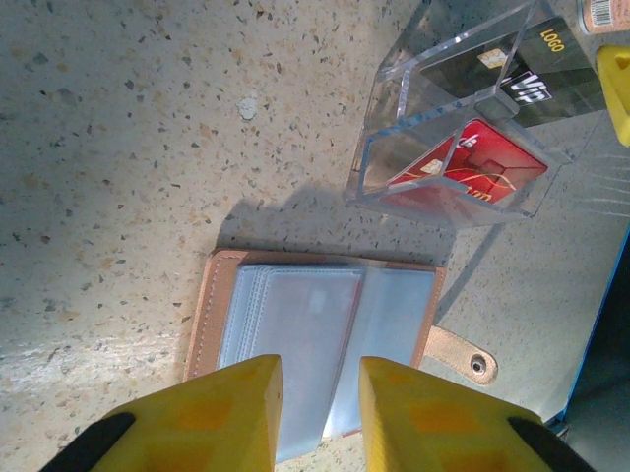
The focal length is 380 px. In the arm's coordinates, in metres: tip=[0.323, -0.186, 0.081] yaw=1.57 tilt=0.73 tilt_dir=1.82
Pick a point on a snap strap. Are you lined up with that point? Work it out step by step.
Snap strap: at (463, 356)
Going straight down, the gripper lands at: (204, 287)
Offset right in the image ≈ 0.154 m
Offset up in the image ≈ -0.087 m
Image right, in the arm's axes = (cos(yaw), sin(yaw)) = (cos(1.57), sin(1.57)) = (0.001, 1.000)
Image up, in the arm's axes = (-sin(yaw), cos(yaw)) = (-1.000, 0.001)
Move = offset right * image right + offset up * image up = 0.154 * (0.001, 1.000) + (-0.087) * (-1.000, 0.001) = (0.087, 0.154) m
Target = tip + move = (0.323, -0.186) + (0.087, 0.154) = (0.410, -0.032) m
Distance to move = sqrt(0.087^2 + 0.154^2) = 0.177 m
Lined up (within 0.02 m)? 0.177 >= 0.02, so no
